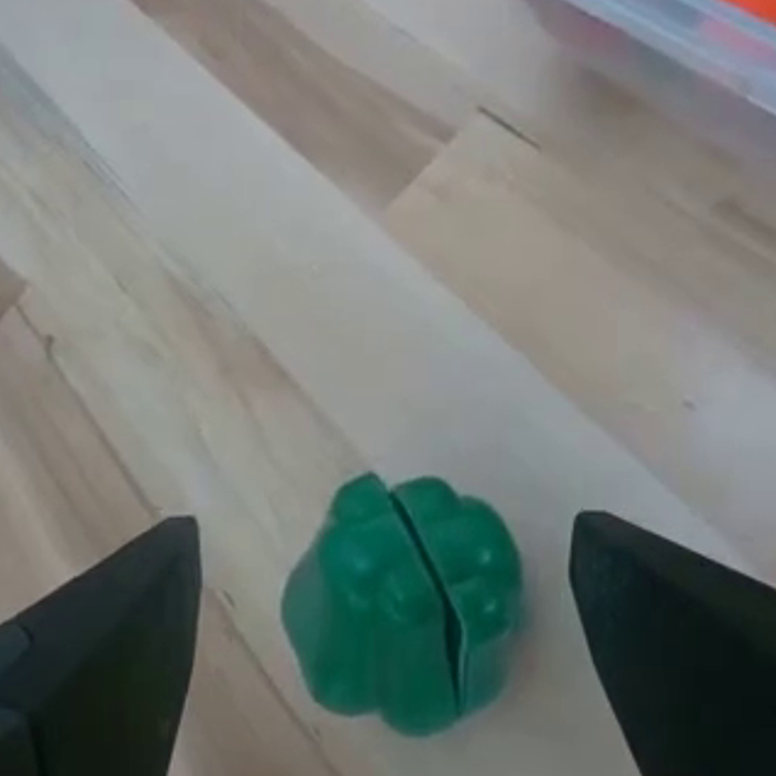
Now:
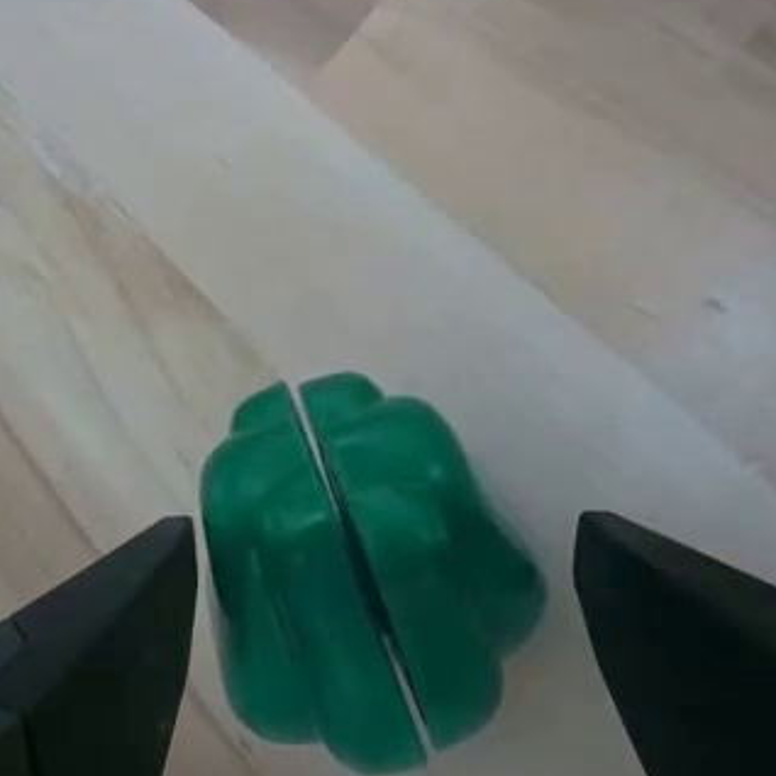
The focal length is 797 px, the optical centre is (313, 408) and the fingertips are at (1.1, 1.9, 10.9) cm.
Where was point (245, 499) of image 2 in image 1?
[355, 569]
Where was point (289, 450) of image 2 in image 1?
[390, 535]
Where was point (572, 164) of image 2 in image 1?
[585, 291]
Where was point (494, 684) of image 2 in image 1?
[502, 673]
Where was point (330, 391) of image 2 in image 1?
[420, 491]
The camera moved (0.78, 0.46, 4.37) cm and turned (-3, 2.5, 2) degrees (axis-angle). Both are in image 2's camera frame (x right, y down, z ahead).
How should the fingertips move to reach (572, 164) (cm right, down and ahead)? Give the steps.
In image 1: (585, 291)
Lens distortion: small
Without the rotation = (585, 291) rotated by (3, -2.5, -2) degrees = (544, 241)
Parallax in y = 241 - 164 = 77 px
Pixels from centre = 241 - 408 = -167 px
Depth = (focal length * move down - pixels from centre * move ahead) / parallax = (797 * 0.46 - (-167) * 4.37) / 77 = (366.62 - (-729.79)) / 77 = 1096.41 / 77 = 14.2 cm
Right of the camera = (x - centre x) * depth / focal length = (572 - 313) * 14.2 / 797 = 4.6 cm
Down from the camera = (y - centre y) * depth / focal length = (164 - 408) * 14.2 / 797 = -4.3 cm
From the fingertips = (right, down, depth) - fingertips = (4.6, -4.3, 14.2) - (1.1, 1.9, 10.9) = (3.5, -6.2, 3.3) cm
Is that point where the fingertips would close? no
